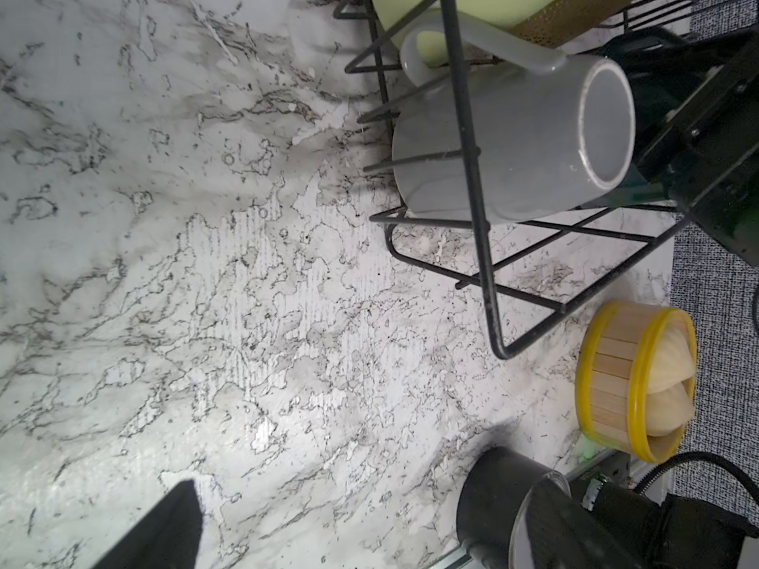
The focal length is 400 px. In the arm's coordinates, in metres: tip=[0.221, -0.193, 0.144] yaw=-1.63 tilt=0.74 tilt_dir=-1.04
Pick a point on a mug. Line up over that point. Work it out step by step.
Mug: pixel (550, 101)
Where the gripper would land: (188, 362)
Error right in the image ~ 0.119 m
Error up in the image ~ 0.113 m
Image right, in the arm's axes = (cos(yaw), sin(yaw)) = (cos(-1.63), sin(-1.63)) = (-0.059, -0.998)
Image up, in the arm's axes = (-sin(yaw), cos(yaw)) = (0.998, -0.059)
Move = error right * image right + error up * image up = 0.119 * (-0.059, -0.998) + 0.113 * (0.998, -0.059) = (0.106, -0.125) m
New position = tip + move = (0.221, -0.193) + (0.106, -0.125) = (0.327, -0.318) m
Distance to move = sqrt(0.106**2 + (-0.125)**2) = 0.164 m
Lined up already (within 0.02 m)? 0.164 >= 0.02, so no
